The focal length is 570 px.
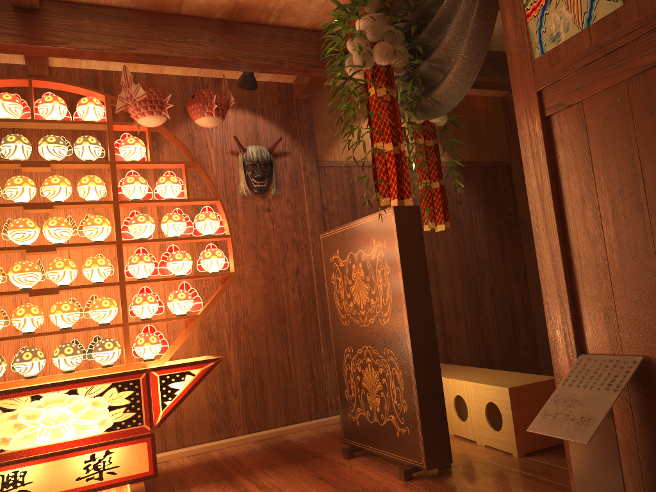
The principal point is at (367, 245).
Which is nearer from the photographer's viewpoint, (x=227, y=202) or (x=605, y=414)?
(x=605, y=414)

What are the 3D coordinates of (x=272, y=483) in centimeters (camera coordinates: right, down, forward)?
(-46, 116, 277)

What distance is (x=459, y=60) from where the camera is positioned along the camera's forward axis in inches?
99.0

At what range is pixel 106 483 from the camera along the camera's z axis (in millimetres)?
2747

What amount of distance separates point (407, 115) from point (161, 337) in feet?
5.98

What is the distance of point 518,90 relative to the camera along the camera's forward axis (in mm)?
2129

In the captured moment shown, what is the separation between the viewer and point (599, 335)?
190cm

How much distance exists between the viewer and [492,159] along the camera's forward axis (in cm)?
507

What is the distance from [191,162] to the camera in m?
3.27

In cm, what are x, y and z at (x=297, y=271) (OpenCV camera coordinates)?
(-51, 19, 412)

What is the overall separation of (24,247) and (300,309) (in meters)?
1.82

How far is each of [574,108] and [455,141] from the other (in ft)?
6.32

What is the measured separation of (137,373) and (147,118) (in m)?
1.31

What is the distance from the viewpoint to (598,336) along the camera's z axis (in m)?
1.90

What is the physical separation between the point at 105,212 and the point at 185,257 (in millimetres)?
828

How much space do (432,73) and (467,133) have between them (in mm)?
2286

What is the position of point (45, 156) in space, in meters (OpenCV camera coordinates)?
(-1.69, -0.47, 2.97)

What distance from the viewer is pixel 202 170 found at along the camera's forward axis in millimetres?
3293

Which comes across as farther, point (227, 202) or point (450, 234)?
point (450, 234)

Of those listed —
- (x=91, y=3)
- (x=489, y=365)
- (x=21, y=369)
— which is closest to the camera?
(x=21, y=369)

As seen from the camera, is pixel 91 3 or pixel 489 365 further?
pixel 489 365

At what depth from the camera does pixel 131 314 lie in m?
3.14

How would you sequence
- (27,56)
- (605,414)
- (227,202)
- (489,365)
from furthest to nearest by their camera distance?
(489,365)
(227,202)
(27,56)
(605,414)
